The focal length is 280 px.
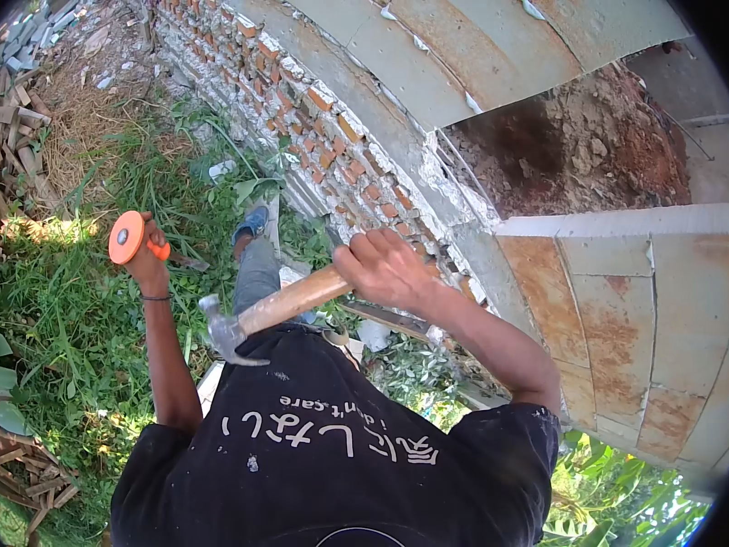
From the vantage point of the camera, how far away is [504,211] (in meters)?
0.906

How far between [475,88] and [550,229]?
29.7 centimetres

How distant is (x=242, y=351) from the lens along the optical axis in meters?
0.369

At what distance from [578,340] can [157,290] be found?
0.869m

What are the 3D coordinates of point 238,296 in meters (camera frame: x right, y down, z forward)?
(-0.286, 0.052, 0.588)

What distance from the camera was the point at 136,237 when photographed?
0.266 metres

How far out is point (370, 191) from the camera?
77.9 centimetres

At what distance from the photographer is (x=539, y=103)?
2.172 feet

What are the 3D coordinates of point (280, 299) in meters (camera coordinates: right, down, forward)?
(-0.088, 0.027, 0.286)

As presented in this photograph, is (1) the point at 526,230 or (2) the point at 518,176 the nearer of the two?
(1) the point at 526,230

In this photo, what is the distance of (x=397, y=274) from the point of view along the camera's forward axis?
300mm

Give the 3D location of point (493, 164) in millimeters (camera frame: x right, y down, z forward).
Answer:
(519, -433, 972)

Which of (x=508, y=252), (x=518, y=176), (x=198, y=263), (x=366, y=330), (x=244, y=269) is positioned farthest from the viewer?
(x=366, y=330)

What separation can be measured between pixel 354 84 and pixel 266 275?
0.505 meters

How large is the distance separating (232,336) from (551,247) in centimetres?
55.3

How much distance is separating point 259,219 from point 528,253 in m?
1.107

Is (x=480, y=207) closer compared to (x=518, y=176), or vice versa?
(x=480, y=207)

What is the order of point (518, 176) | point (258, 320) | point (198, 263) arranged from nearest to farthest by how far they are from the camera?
point (258, 320)
point (198, 263)
point (518, 176)

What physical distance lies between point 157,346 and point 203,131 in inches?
51.91

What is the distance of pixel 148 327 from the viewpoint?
0.989ft

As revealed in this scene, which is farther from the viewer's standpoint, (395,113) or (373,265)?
(395,113)

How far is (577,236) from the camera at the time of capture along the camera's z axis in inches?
15.30

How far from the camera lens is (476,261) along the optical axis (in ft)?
2.244
